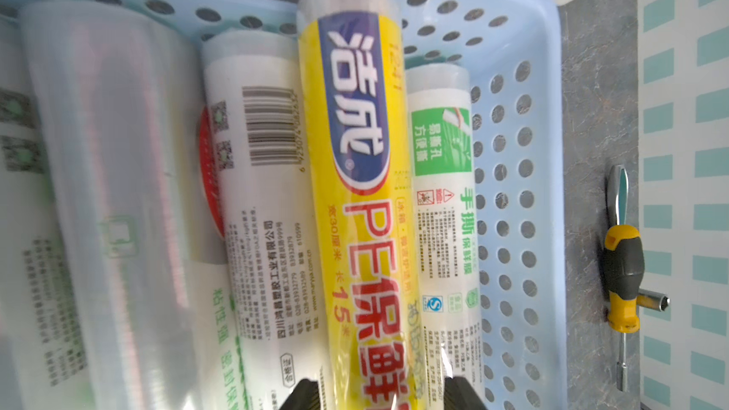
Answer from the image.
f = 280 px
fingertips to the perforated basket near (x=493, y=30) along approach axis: 9.1 cm
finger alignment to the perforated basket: right: 5.3 cm / up: 10.8 cm
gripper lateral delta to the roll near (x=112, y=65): left: 8.6 cm
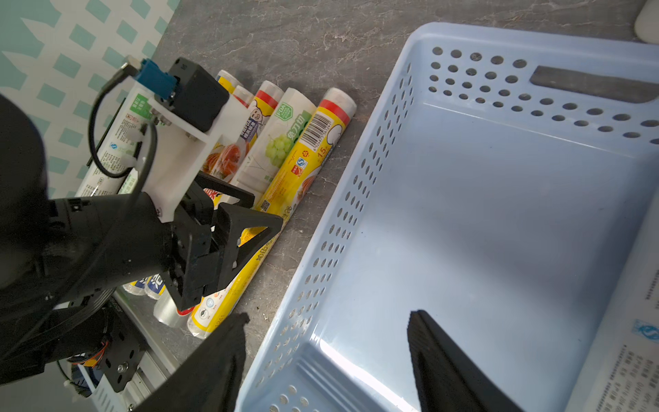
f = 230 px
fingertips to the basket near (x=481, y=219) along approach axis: 12.6 cm
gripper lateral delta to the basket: right: 14.7 cm
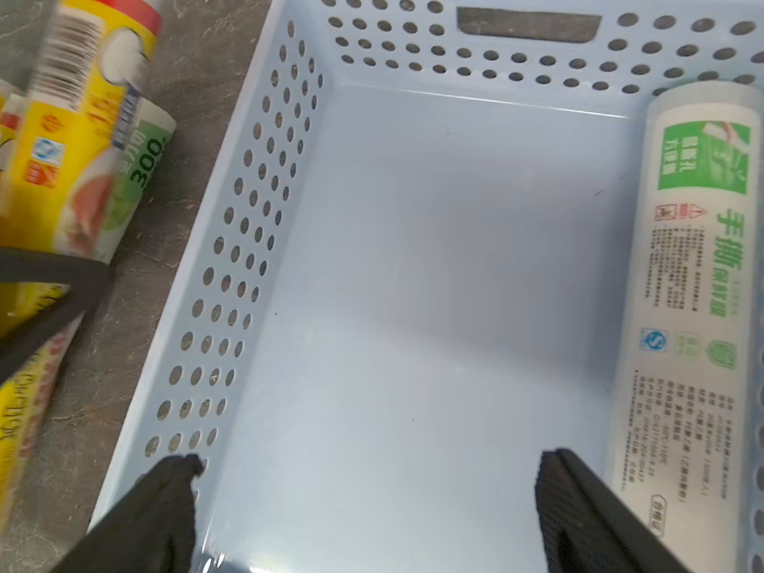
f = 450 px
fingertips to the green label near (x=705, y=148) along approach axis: 13.7 cm
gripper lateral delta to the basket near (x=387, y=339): right: 1.3 cm
